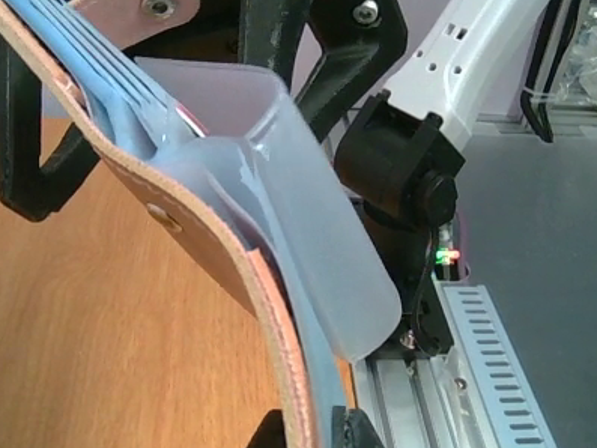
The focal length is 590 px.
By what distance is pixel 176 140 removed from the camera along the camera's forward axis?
0.088 metres

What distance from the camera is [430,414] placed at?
1.316ft

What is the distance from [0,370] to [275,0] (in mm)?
370

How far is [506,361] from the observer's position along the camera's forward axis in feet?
1.445

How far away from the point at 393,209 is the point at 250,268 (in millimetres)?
351

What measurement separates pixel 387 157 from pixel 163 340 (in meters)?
0.212

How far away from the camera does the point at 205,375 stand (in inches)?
16.36

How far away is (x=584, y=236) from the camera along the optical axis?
576mm

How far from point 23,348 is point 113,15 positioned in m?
0.325

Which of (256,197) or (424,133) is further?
(424,133)

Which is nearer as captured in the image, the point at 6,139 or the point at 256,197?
the point at 256,197

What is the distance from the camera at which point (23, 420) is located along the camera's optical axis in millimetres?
377

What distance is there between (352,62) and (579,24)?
0.653 meters

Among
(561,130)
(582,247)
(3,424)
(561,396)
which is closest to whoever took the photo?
(3,424)

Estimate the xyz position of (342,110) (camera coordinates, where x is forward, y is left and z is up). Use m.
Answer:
(0.164, -0.012, 0.031)

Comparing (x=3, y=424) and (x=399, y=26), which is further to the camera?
(x=3, y=424)

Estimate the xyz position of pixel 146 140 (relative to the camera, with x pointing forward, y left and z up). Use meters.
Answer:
(0.089, 0.023, 0.012)

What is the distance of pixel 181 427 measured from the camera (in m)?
0.381

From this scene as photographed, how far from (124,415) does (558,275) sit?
15.19 inches

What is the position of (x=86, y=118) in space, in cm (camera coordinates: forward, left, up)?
(8.8, 3.1, 1.6)

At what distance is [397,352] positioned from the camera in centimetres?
43.6

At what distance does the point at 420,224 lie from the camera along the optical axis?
433 mm

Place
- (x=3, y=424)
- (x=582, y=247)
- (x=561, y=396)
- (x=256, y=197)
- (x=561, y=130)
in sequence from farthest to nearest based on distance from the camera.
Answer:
(x=561, y=130) > (x=582, y=247) > (x=561, y=396) > (x=3, y=424) > (x=256, y=197)
